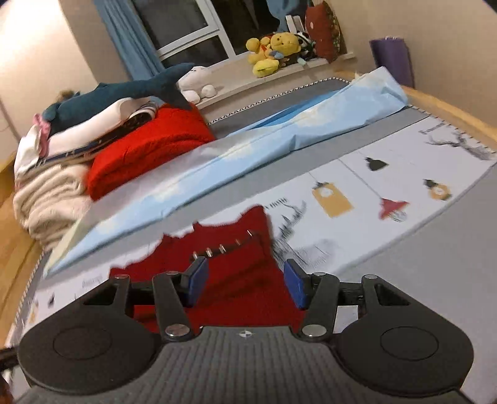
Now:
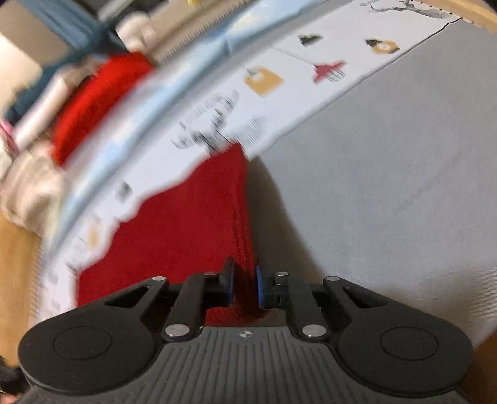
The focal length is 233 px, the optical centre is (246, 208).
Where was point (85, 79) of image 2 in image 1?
[140, 117]
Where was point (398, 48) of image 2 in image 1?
[451, 195]
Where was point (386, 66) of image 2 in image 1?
[441, 213]
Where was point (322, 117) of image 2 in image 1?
[384, 258]
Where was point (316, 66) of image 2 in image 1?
[382, 199]
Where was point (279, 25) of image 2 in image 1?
[345, 133]
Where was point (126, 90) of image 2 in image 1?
[182, 148]
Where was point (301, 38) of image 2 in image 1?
[367, 159]
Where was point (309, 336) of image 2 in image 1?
on the gripper
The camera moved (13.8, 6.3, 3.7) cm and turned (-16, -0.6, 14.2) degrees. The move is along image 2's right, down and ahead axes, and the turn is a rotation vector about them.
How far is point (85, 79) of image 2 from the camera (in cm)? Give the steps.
Match in image 1: (140, 117)
Lens distortion: too large to triangulate
Depth ≈ 68.1 cm
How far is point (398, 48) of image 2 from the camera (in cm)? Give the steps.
Match in image 1: (451, 195)
Lens distortion: too large to triangulate
Depth ≈ 28.9 cm
